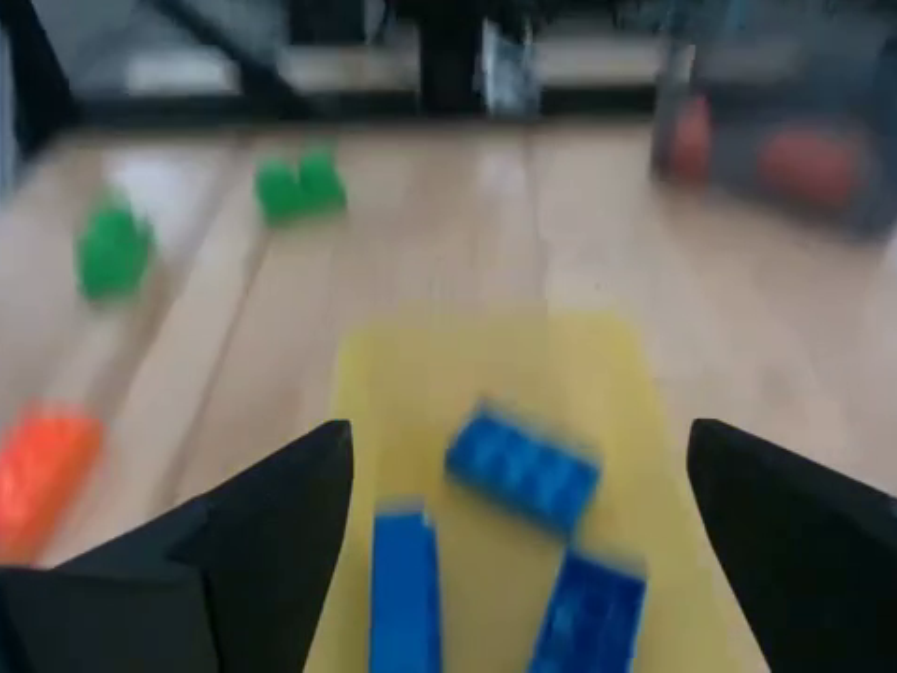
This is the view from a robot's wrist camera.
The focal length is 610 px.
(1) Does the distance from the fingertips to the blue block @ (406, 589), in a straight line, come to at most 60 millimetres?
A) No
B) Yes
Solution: A
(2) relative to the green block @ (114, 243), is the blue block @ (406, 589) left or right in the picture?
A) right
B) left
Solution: A
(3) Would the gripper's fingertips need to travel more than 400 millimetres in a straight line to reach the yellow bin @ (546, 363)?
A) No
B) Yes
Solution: A
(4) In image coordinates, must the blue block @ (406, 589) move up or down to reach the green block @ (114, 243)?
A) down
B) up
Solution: B
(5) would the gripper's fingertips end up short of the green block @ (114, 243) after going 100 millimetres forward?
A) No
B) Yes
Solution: B
